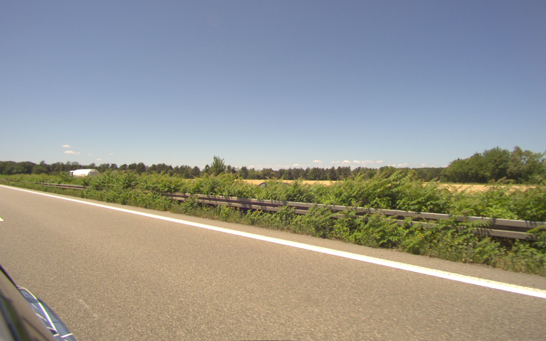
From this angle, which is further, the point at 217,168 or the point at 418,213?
the point at 217,168

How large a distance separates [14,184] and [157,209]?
38.3m

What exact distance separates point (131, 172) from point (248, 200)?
9.07m

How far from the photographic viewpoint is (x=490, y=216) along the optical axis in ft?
16.2

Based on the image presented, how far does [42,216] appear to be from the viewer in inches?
399

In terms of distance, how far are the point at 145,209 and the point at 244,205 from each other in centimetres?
540

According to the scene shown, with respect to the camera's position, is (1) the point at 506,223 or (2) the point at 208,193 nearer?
(1) the point at 506,223

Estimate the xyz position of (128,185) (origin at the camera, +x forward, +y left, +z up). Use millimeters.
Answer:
(14769, 7328, -803)

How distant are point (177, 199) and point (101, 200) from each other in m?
7.10

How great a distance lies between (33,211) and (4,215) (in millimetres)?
1191

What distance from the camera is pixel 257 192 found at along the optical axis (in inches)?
363

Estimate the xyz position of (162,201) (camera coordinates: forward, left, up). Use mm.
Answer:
(11476, 4310, -1270)

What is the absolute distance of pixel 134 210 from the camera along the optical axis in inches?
456

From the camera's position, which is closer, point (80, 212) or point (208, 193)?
point (208, 193)

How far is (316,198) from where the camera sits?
7.59 meters

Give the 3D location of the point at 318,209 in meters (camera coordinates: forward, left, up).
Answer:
(6.90, -1.22, -0.94)

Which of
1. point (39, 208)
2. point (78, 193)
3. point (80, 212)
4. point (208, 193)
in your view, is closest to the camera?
point (208, 193)

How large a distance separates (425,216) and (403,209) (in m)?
0.60

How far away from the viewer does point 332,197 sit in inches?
291

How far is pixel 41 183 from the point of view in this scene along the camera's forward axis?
28.7 metres

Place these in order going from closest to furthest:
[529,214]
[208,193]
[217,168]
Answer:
[529,214]
[208,193]
[217,168]

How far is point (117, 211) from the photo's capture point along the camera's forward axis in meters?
11.5

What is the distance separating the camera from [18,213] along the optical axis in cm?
1087
